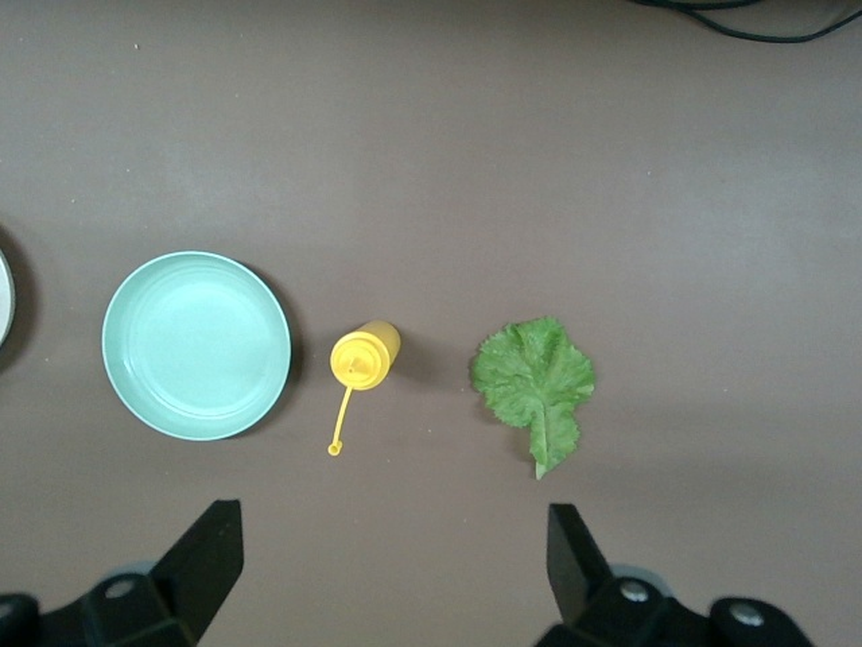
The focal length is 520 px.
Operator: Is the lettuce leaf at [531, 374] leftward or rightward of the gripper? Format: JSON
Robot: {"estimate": "right"}
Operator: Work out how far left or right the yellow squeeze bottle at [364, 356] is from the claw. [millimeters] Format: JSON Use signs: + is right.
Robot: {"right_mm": -41}
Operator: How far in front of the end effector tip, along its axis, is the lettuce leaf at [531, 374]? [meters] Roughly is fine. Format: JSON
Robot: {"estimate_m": 0.38}
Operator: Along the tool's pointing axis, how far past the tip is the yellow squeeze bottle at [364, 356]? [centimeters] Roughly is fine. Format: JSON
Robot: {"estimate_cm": 25}
